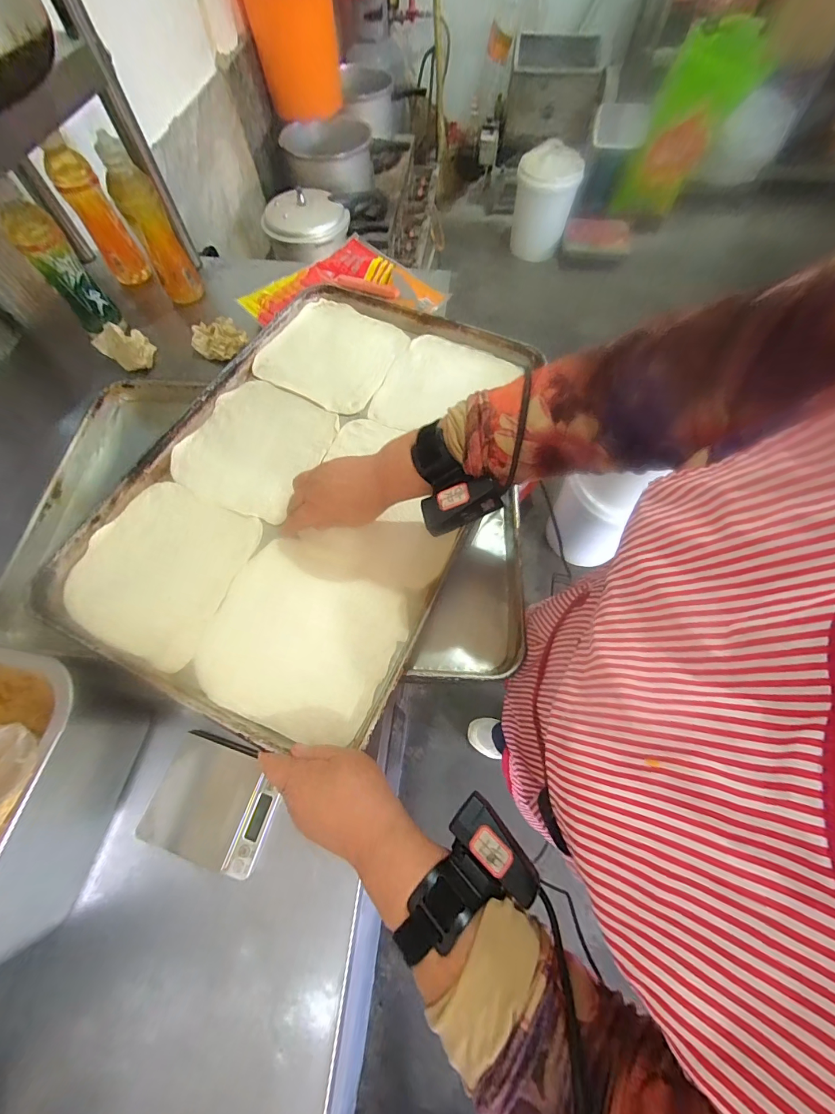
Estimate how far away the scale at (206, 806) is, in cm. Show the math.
Edge pixels: (242, 744), (186, 862)
True size ≈ 13.6 cm
Size in the image = √((242 − 186)² + (862 − 744)²) = 131 px
Focal length ≈ 390 px
Distance = focal length × true size ÷ size in the image = 390 × 13.6 ÷ 131 = 40.5 cm
